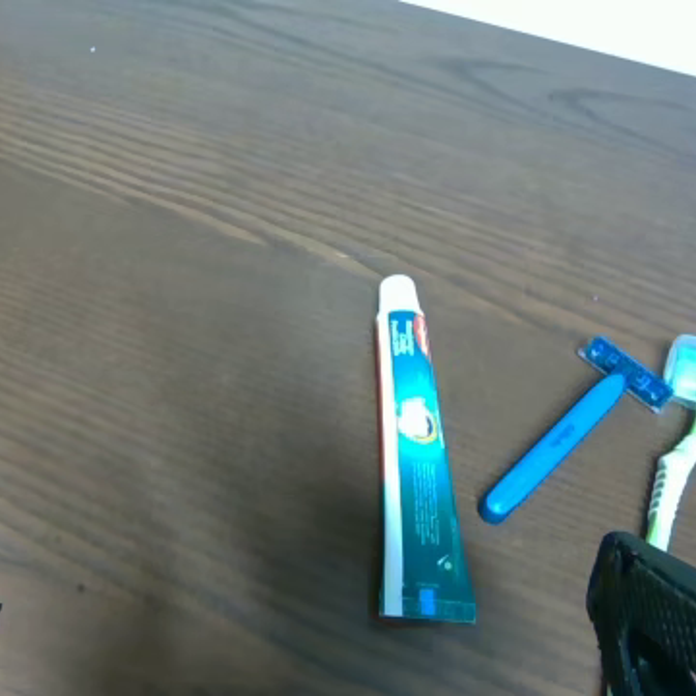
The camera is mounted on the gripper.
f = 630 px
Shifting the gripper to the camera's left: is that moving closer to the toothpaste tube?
No.
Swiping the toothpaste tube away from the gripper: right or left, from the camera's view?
Right.
